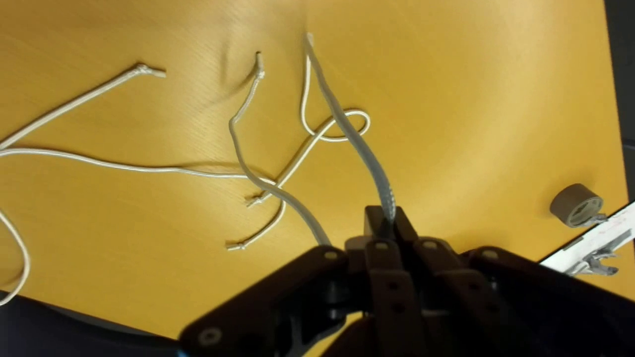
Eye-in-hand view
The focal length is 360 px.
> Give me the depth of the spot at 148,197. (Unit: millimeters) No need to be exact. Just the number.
500
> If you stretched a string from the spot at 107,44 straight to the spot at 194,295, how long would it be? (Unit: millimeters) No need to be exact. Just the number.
439
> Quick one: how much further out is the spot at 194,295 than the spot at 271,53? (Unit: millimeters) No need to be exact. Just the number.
214
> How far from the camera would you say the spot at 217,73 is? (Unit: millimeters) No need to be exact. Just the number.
430
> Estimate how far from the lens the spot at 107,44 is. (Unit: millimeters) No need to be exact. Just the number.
381
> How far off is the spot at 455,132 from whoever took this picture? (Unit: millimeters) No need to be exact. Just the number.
599
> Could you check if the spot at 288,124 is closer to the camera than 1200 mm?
Yes
